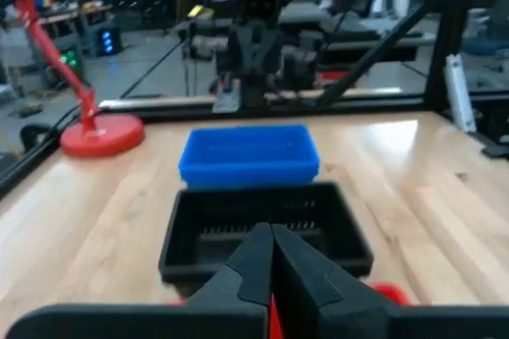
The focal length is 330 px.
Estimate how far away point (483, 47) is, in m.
3.151
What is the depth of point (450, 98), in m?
0.608
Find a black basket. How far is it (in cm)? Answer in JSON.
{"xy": [214, 217], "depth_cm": 33.5}
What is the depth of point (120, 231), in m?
0.382
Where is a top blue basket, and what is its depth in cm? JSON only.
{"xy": [250, 148], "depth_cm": 45.3}
